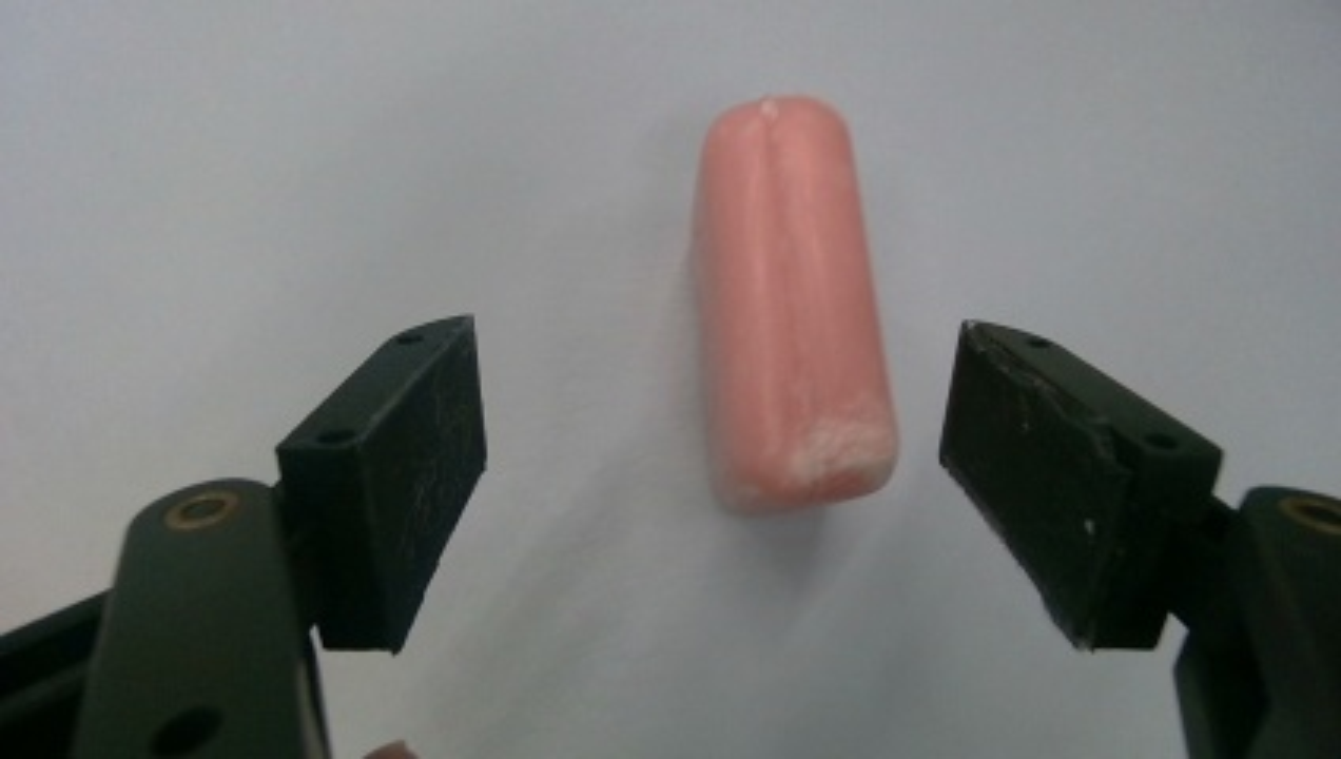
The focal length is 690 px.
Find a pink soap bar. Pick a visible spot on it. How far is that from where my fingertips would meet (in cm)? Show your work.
Where the fingertips would meet: pixel (701, 350), depth ≈ 10.8 cm
Pink soap bar: pixel (801, 434), depth ≈ 11.7 cm
Ahead = object depth − fingertip depth = 11.7 − 10.8 = 0.9 cm
Right of the fingertips ≈ 1.8 cm
Down from the fingertips ≈ 1.4 cm
Total distance = √(ahead² + right² + down²) = √(0.9² + 1.8² + 1.4²) = 2.5 cm
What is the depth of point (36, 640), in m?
0.062
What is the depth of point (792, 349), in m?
0.120
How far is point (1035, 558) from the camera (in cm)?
8.7
